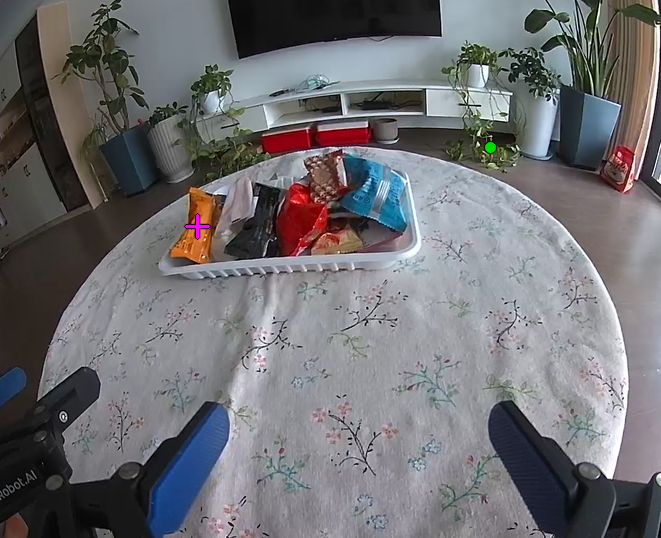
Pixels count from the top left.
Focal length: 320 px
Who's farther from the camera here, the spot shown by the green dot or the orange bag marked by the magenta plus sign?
the spot shown by the green dot
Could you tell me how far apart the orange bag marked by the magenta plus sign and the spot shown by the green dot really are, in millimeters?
~1808 millimetres
